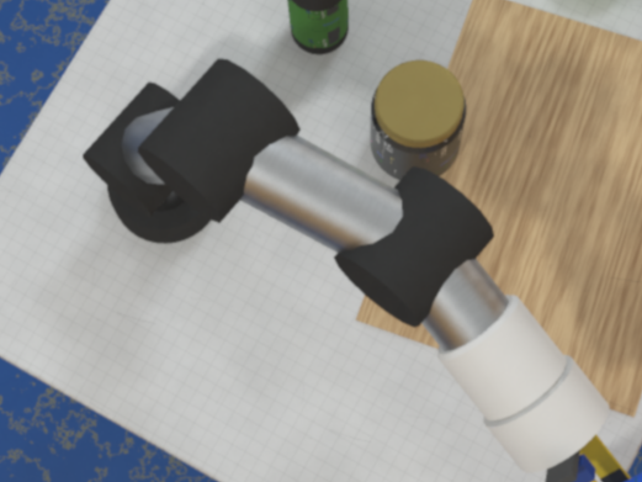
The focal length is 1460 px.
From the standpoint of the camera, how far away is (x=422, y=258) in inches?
38.39

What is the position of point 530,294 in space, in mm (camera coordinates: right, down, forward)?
(181, 46, 1275)

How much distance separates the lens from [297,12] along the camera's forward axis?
126.9 centimetres

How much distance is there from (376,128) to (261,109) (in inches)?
11.30

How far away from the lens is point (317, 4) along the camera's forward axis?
1238 mm

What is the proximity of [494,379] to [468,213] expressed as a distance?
0.375ft

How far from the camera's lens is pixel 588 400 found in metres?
1.011

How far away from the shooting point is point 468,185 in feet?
4.275

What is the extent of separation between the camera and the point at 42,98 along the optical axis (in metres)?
2.213

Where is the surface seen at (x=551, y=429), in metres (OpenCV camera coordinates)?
(0.156, 0.128, 0.999)

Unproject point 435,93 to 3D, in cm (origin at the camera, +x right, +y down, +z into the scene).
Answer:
(9.5, -12.3, 121.6)

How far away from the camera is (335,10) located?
1263mm

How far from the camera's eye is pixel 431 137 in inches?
47.47

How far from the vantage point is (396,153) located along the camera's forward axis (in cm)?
123.6

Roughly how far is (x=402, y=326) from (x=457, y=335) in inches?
10.74
